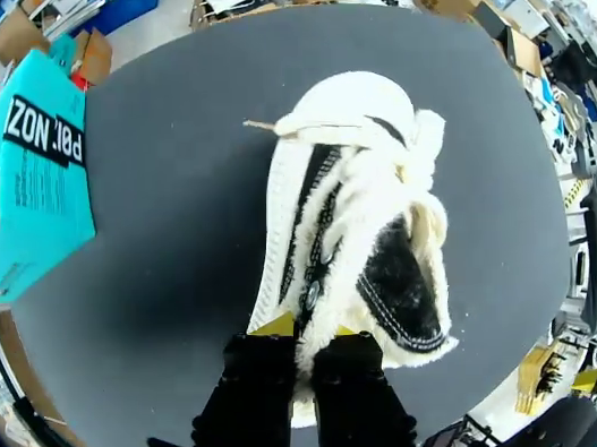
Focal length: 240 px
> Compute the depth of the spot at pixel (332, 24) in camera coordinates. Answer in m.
Around 0.247 m
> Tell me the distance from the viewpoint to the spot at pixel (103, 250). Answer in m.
Around 0.207 m
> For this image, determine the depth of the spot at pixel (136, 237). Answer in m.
Around 0.212 m
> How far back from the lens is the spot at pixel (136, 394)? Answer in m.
Around 0.195 m
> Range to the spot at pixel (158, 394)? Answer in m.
Around 0.199 m
